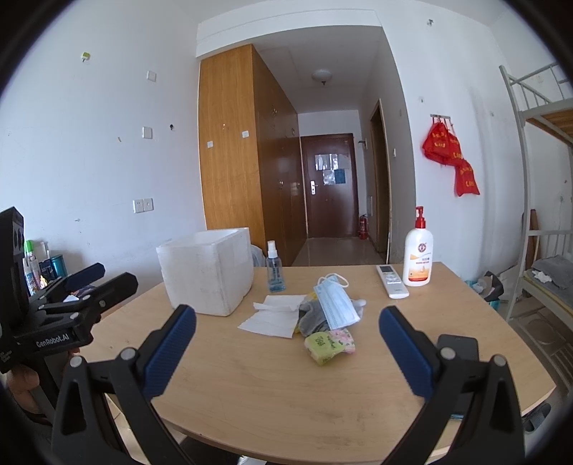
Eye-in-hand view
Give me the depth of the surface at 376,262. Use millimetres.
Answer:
~2729 millimetres
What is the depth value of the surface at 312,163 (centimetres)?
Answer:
~401.1 centimetres
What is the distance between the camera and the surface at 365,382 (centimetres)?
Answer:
~23.8 centimetres
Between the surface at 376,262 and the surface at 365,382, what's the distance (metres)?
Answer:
~2.711 metres
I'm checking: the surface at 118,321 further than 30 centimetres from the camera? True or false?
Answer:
true
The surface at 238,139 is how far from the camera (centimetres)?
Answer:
~173.2 centimetres
